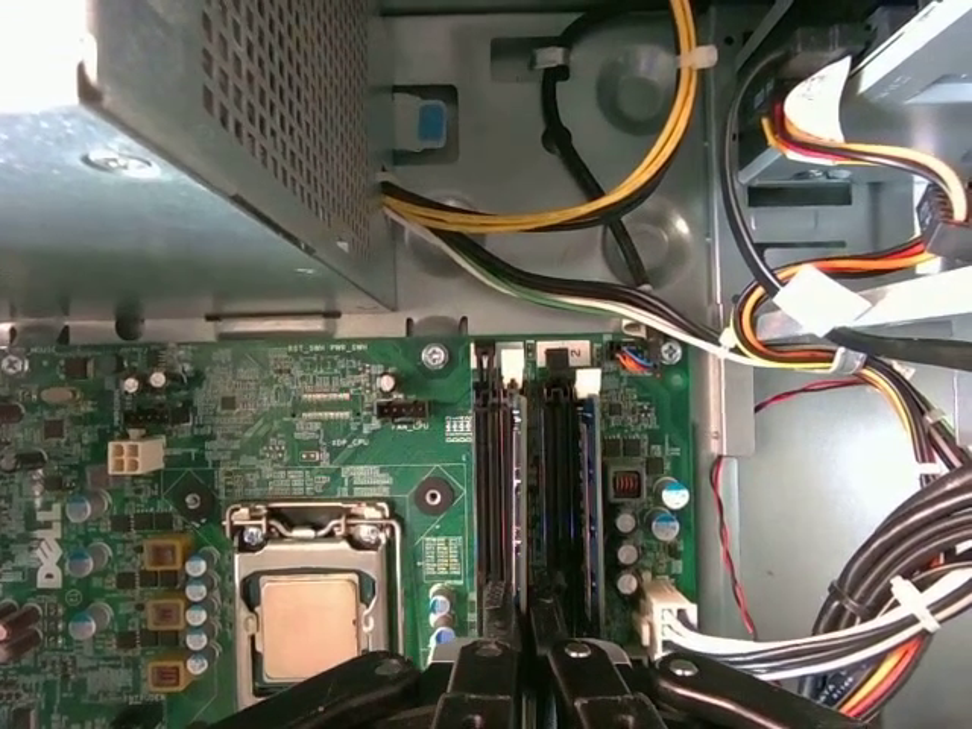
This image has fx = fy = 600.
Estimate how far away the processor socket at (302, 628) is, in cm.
18.2
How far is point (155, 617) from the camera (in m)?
0.182
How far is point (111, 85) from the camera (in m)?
0.048
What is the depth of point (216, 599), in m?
0.182
